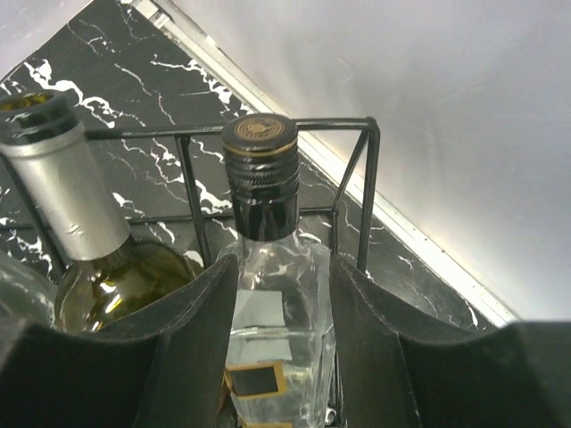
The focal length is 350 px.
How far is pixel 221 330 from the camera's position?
116 millimetres

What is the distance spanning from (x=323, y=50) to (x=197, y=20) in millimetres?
249

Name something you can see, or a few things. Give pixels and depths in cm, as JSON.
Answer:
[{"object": "black screw cap", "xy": [260, 169], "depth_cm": 12.4}]

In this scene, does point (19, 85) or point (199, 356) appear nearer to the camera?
point (199, 356)

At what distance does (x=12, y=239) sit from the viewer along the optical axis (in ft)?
1.14

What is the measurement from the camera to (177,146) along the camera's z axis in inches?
6.00

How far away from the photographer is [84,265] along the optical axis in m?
0.16

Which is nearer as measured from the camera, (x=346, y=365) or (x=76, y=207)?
(x=346, y=365)

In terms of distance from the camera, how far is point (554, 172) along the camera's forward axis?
15.4cm

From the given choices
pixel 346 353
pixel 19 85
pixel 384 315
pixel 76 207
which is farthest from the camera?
pixel 19 85

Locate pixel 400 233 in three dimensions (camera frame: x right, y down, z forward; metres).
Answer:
(0.115, 0.016, 0.351)

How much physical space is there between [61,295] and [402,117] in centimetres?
21.1

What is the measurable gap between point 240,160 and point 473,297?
1.024ft

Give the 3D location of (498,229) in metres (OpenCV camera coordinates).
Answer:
(0.144, 0.008, 0.236)

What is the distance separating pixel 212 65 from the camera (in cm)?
37.6

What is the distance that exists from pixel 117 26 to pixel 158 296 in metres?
0.34

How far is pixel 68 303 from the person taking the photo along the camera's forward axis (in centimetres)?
16.8

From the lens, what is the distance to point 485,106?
0.497 ft
